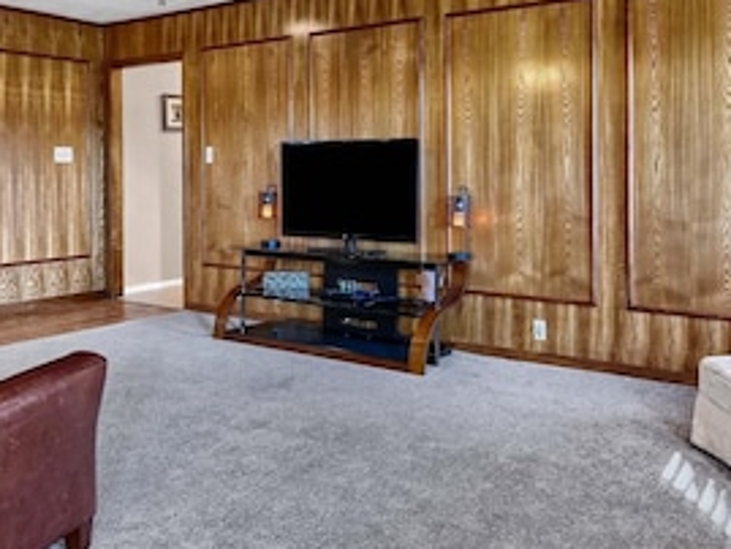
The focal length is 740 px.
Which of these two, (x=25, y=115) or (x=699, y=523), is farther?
(x=25, y=115)

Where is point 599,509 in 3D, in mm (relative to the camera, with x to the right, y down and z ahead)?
(827, 809, 2768)

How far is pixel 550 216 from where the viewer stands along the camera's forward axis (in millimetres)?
4659

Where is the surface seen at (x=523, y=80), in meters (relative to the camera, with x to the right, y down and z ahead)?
(1.01, -1.26, 4.64)

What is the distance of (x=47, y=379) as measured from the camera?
7.09ft

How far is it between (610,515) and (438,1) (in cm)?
348

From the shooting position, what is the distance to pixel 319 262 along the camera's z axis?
5426 millimetres

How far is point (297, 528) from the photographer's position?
8.61 ft

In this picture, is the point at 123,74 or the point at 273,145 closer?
the point at 273,145

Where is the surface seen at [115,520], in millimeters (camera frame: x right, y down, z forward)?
(-854, 817, 2673)

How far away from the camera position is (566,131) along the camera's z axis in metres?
4.52

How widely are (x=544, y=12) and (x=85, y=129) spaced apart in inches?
173

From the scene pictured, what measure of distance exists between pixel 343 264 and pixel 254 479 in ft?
7.68

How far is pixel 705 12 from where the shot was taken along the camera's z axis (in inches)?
157

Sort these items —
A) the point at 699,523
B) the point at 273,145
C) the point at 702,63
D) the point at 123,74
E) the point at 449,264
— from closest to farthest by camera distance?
1. the point at 699,523
2. the point at 702,63
3. the point at 449,264
4. the point at 273,145
5. the point at 123,74

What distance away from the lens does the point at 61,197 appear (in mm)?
6699

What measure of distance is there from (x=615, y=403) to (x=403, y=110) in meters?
2.41

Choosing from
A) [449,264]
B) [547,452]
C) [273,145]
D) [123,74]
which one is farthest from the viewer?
[123,74]

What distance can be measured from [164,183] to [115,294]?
132cm

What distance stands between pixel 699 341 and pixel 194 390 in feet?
9.23

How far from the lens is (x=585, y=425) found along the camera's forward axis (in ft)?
11.9

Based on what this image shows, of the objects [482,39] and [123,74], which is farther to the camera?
[123,74]

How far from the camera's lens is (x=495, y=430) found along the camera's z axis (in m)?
3.57
